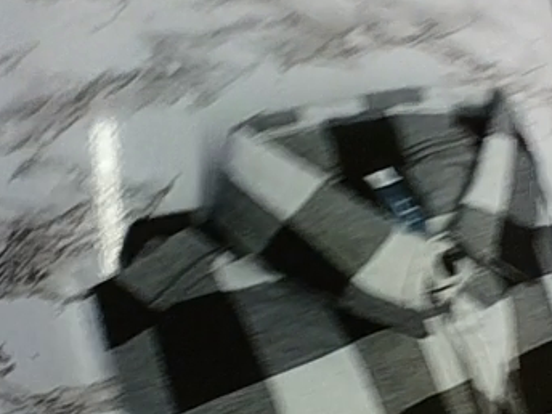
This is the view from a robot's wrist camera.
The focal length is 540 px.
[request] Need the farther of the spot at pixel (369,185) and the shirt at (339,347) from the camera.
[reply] spot at pixel (369,185)
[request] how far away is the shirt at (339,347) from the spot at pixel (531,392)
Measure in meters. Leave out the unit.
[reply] 0.12
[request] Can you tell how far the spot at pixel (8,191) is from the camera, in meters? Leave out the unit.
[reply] 0.21
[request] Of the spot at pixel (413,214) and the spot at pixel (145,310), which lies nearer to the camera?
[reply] spot at pixel (145,310)
